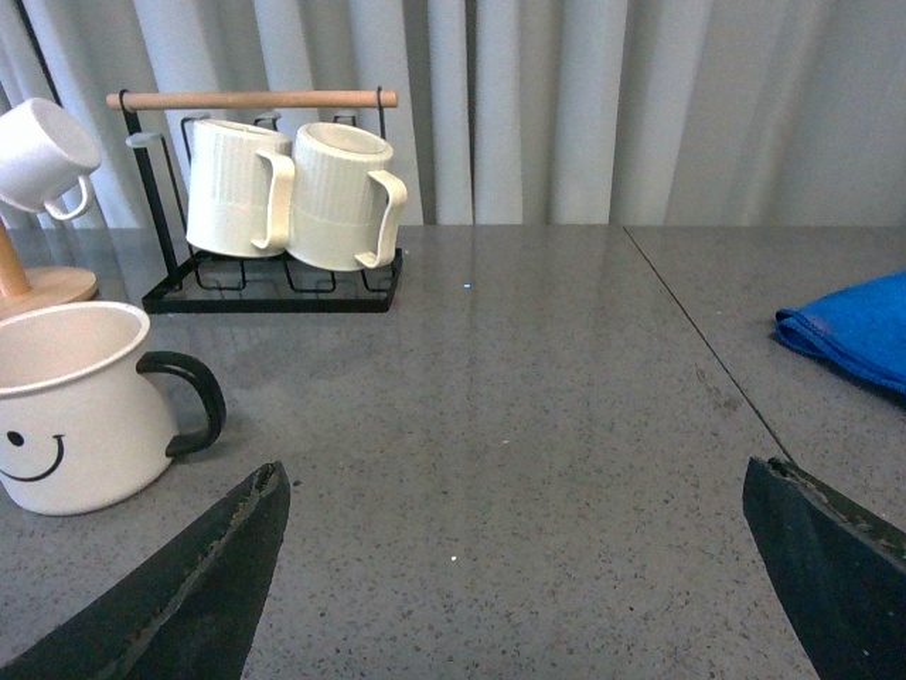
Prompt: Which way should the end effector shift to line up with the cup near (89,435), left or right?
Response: left

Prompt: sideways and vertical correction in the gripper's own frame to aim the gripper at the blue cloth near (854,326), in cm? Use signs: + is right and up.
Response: [+29.6, -13.0]

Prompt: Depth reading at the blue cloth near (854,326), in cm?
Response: 42.5

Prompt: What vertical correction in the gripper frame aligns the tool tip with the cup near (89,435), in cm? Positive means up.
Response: -10.7

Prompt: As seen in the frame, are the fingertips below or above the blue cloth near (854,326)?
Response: below

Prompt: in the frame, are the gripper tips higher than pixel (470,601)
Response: yes

